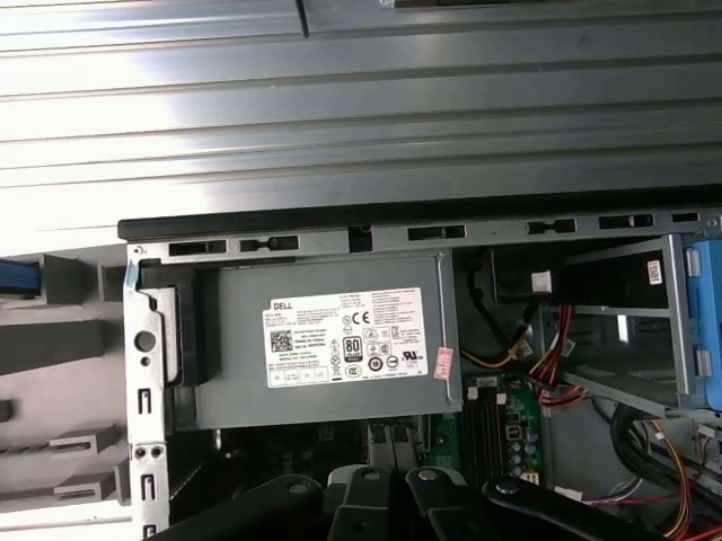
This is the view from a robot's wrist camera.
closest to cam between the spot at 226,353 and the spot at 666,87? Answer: The spot at 226,353.
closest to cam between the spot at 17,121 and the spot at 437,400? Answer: The spot at 437,400.
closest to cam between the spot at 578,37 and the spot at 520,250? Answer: The spot at 520,250.
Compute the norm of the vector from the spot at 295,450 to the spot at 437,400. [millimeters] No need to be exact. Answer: 175 mm.
